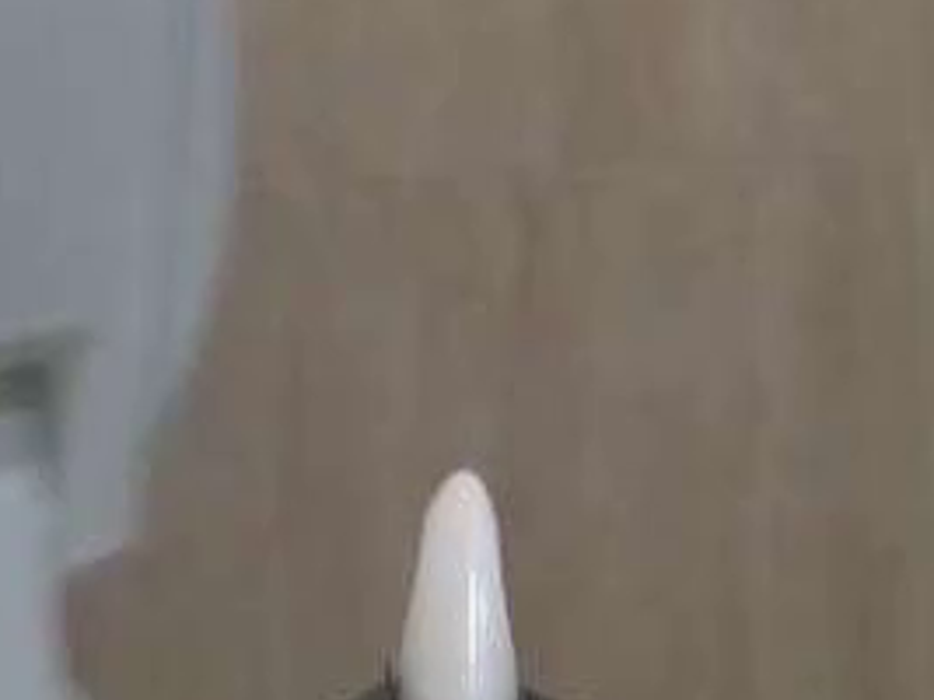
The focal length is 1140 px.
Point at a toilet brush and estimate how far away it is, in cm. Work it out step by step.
Position in the image: (460, 642)
Endpoints: (393, 674), (515, 667)
Span in pixels = sqrt((515 - 393)^2 + (674 - 667)^2) = 122 px
Physical span ≈ 2.2 cm
Distance = focal length * physical span / span in pixels = 1140 * 2.2 / 122 = 20.6 cm
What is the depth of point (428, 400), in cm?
50.5
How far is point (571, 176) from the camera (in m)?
0.475
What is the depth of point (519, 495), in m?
0.487
